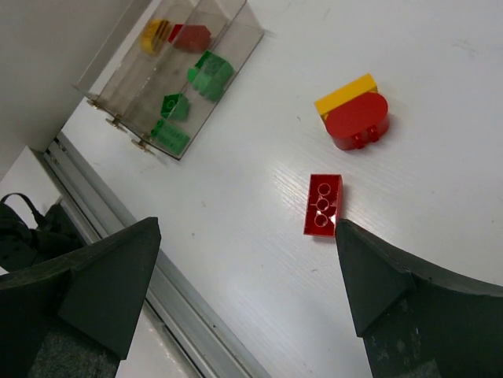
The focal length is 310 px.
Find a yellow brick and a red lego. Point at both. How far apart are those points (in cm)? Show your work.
Yellow brick: pixel (364, 84), depth ≈ 31.5 cm
Red lego: pixel (325, 187), depth ≈ 31.4 cm
Gap in the image plane ≈ 11.2 cm
Depth gap = 31.5 − 31.4 = 0.1 cm
Distance = √(gap in the image plane² + depth gap²) = √(11.2² + 0.1²) = 11.2 cm
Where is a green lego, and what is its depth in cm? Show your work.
Position in the image: (170, 137)
Edges: (163, 146), (176, 127)
Size in the image = √((176 − 163)² + (146 − 127)²) = 23 px
Physical size ≈ 3.1 cm
Depth = focal length × physical size / size in the image = 310 × 3.1 / 23 = 41.8 cm
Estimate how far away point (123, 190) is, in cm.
47.3
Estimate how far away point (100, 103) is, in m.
0.494
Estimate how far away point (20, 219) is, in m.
0.397
